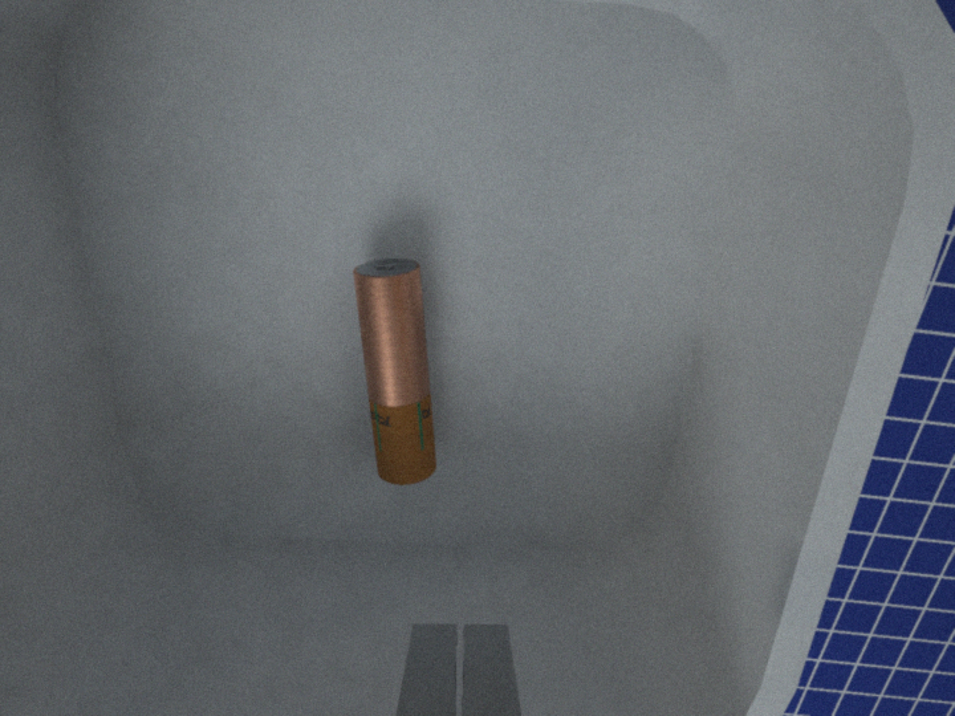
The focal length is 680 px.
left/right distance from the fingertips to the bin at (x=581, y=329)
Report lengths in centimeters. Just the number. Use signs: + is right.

3.5

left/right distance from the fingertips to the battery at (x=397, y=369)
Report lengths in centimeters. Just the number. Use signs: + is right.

-1.9

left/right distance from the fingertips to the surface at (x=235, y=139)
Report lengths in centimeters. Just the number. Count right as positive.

-6.1

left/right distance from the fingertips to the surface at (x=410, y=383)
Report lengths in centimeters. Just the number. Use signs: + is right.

-1.5

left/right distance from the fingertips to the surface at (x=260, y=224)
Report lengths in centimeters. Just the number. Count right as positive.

-5.7

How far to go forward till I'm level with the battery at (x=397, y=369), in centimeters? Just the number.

9.4

